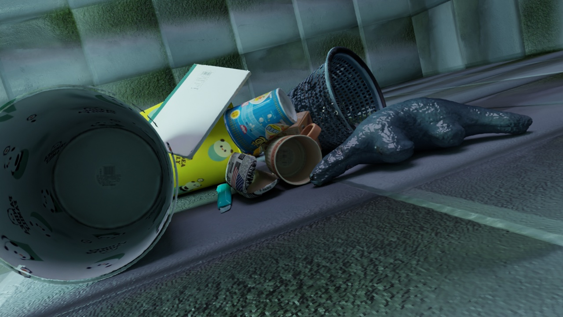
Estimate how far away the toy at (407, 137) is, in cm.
66.6
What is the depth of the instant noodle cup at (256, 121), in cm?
74.0
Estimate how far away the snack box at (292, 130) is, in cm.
82.5
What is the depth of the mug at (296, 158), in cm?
71.8
